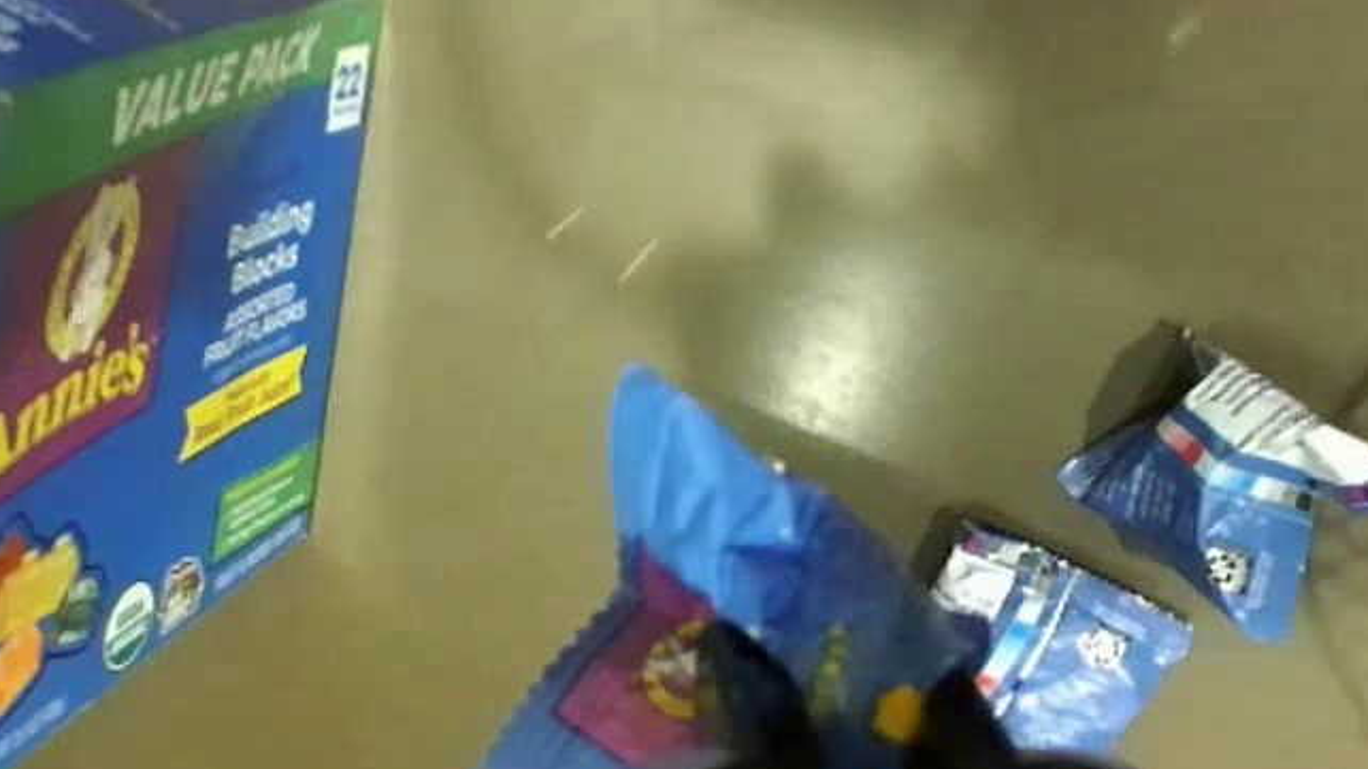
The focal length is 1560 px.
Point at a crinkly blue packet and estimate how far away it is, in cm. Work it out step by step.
Location: (1213, 476)
Endpoints: (1168, 564), (1301, 403)
Size in pixels = sqrt((1301 - 1168)^2 + (564 - 403)^2) = 209 px
Real size ≈ 5.1 cm
Depth = focal length * real size / size in pixels = 1560 * 5.1 / 209 = 38.1 cm
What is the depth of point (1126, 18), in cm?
38.4
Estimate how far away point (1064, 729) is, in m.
0.45
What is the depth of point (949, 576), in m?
0.43
